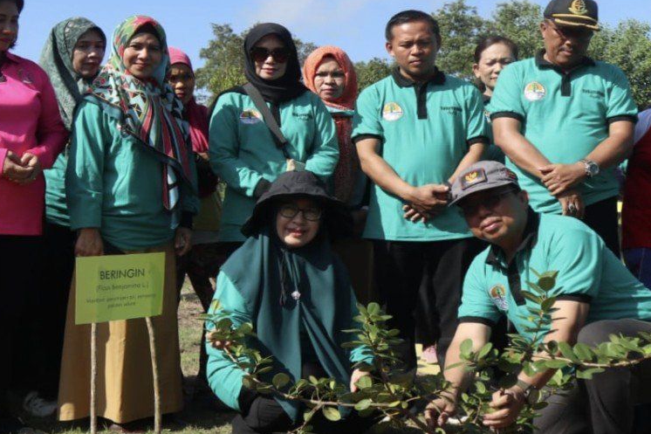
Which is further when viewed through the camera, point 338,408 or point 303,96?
point 303,96

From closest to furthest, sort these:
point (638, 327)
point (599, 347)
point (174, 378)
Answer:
point (599, 347) → point (638, 327) → point (174, 378)

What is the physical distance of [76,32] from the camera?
18.8ft

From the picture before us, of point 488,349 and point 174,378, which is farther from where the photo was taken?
point 174,378

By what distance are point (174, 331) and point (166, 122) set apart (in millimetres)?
1164

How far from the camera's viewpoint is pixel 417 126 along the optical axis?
5.15 m

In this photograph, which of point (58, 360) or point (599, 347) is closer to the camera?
point (599, 347)

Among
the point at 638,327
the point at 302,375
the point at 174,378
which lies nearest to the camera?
the point at 638,327

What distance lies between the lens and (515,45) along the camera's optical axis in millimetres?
6618

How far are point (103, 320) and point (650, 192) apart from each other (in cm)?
323

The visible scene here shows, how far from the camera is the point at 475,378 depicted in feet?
11.5

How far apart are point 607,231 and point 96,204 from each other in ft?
8.94

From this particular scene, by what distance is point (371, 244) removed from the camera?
229 inches

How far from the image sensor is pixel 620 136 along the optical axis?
475cm

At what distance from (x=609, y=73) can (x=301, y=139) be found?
1.75 m

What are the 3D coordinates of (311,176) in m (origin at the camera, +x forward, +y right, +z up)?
(4.45, -0.06, 0.19)

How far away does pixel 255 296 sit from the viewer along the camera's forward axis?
4412 mm

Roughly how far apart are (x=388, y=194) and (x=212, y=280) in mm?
1899

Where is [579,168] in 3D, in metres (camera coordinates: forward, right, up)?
(4.63, 1.29, 0.25)

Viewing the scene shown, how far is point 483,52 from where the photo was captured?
6.54 meters

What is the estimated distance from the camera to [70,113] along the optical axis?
5.57 meters

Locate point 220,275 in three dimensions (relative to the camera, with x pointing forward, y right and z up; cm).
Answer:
(454, -51, -29)

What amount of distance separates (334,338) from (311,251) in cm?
45
